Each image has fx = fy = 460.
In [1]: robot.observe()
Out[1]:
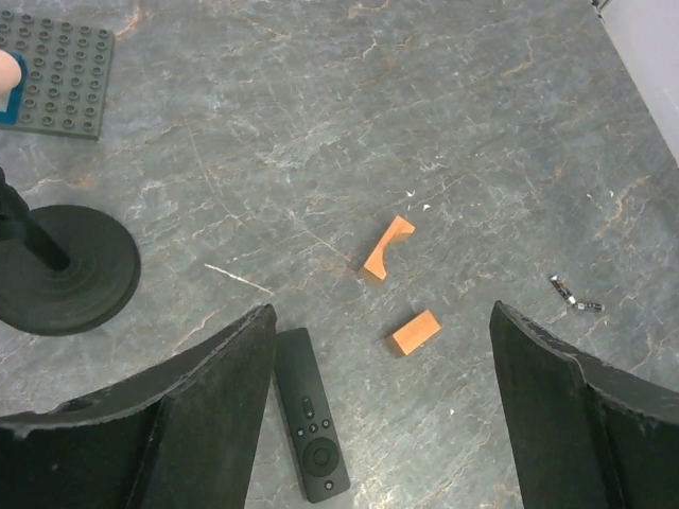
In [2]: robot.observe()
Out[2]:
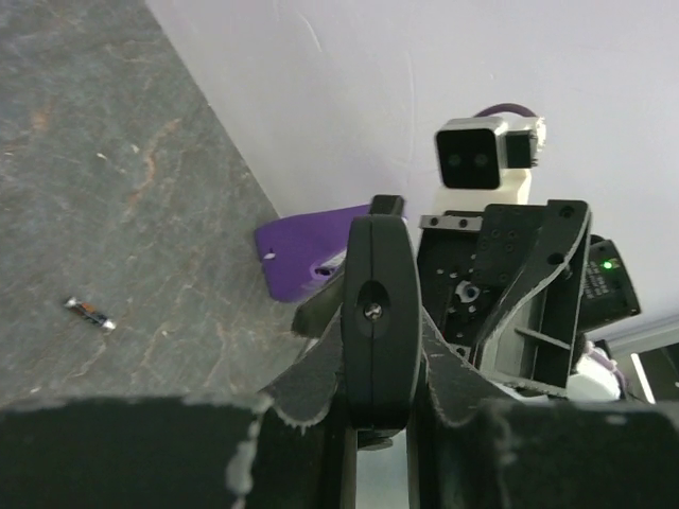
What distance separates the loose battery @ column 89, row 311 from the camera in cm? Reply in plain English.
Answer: The image puts the loose battery @ column 89, row 311 at a depth of 40.3 centimeters.
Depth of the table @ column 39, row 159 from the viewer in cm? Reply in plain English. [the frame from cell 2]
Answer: The distance from the camera to the table @ column 39, row 159 is 42.1 centimeters.
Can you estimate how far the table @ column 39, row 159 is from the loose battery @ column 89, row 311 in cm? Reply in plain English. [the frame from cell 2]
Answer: Going straight from the loose battery @ column 89, row 311 to the table @ column 39, row 159 covers 14.0 centimeters.
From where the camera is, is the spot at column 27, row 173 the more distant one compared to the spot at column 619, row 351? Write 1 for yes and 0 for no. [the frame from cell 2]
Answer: 0
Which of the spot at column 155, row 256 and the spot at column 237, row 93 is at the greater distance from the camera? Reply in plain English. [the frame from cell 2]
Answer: Of the spot at column 155, row 256 and the spot at column 237, row 93, the one sitting further away is the spot at column 237, row 93.
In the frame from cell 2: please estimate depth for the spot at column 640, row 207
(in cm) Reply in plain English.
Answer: The spot at column 640, row 207 appears at a camera distance of 63.5 centimeters.
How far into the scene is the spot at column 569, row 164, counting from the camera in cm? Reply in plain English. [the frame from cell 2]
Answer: The z-distance from the camera to the spot at column 569, row 164 is 63.9 centimeters.
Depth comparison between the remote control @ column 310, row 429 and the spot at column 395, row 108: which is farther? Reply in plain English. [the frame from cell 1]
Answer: Comparing the spot at column 395, row 108 and the remote control @ column 310, row 429, the more distant object is the spot at column 395, row 108.
